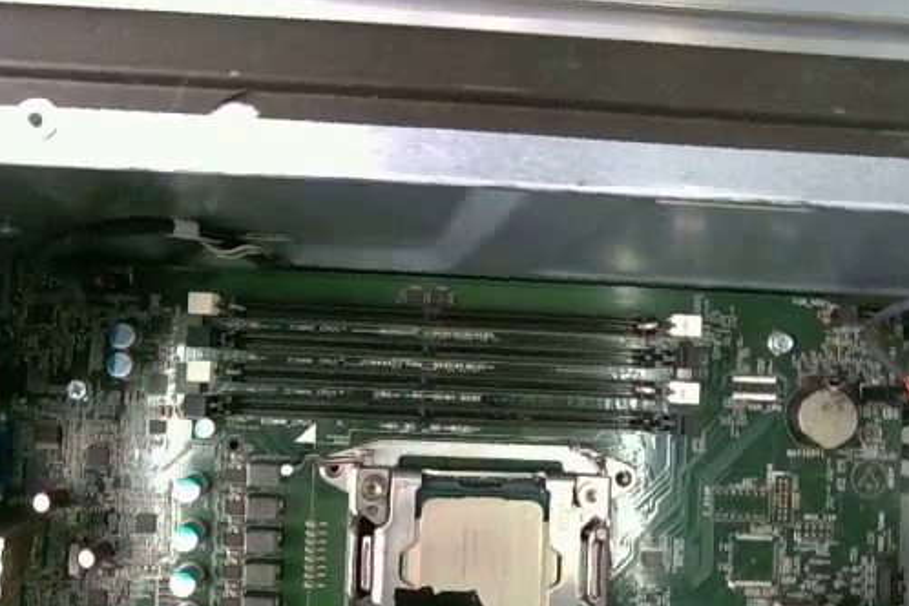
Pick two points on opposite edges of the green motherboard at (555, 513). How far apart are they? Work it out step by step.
Actual size ≈ 28.3 cm
Opposite edges: (33, 517), (899, 511)
Size in pixels = √((899 - 33)² + (517 - 511)²) = 866 px
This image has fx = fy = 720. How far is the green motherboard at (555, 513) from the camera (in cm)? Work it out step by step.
Depth = focal length · actual size / size in pixels = 720 · 28.3 / 866 = 23.5 cm
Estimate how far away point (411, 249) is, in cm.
19.5
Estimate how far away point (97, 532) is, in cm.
22.7
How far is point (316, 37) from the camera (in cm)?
8.4
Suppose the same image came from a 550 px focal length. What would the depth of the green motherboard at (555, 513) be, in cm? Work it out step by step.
Depth = focal length · actual size / size in pixels = 550 · 28.3 / 866 = 18.0 cm
